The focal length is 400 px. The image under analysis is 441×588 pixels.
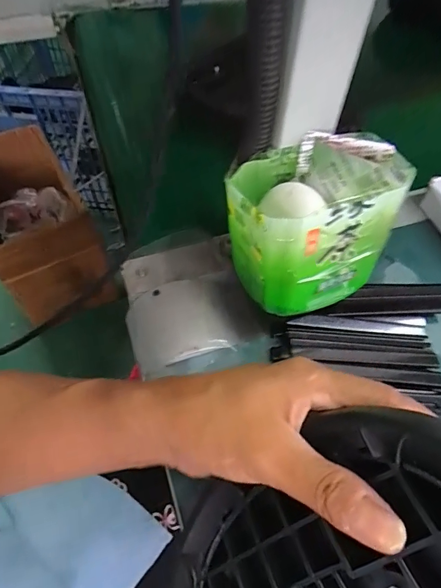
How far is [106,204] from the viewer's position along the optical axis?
1550mm

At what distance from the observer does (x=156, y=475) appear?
19.15 inches

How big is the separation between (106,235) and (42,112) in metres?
0.446

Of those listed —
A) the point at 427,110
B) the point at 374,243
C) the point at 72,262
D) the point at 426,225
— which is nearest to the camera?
the point at 374,243

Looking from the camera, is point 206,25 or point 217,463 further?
point 206,25

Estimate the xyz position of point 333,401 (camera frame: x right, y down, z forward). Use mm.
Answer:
(52, 50, 183)

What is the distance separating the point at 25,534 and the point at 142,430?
0.256 metres

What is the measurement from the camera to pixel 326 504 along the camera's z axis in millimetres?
151

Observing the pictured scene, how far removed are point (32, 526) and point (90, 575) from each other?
6.8 cm

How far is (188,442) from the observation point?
179 millimetres

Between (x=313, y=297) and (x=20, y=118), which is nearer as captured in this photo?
(x=313, y=297)

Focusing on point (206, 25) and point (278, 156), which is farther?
point (206, 25)

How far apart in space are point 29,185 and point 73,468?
1.134m

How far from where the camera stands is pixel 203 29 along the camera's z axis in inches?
32.73

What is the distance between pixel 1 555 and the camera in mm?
322

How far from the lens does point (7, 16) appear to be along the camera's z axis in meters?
0.679

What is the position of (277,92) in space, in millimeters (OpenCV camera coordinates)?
(34, -121, 237)

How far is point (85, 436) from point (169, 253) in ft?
0.652

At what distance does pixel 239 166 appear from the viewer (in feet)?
0.876

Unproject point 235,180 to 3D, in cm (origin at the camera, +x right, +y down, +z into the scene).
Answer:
(1.0, -7.6, 26.6)

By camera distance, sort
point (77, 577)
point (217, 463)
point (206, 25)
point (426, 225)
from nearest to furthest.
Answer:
1. point (217, 463)
2. point (77, 577)
3. point (426, 225)
4. point (206, 25)

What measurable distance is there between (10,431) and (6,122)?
1.388m

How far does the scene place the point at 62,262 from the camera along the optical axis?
0.998 meters
